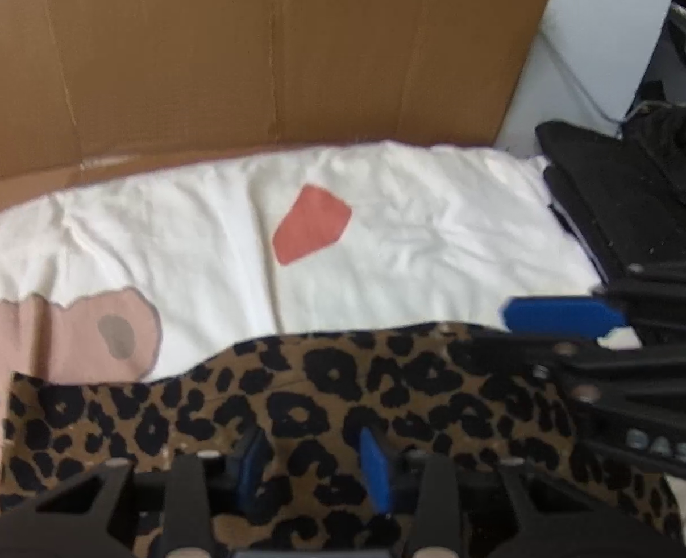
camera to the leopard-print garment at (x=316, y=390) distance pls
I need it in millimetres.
165 millimetres

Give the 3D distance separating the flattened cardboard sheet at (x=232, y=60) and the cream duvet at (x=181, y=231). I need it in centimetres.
18.4 centimetres

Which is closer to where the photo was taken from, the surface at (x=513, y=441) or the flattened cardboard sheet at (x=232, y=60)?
the surface at (x=513, y=441)

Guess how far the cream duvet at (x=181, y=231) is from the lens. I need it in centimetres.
27.9 centimetres

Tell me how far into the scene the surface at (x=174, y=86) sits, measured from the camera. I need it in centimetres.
35.2 centimetres

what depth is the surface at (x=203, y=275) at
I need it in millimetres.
256 millimetres

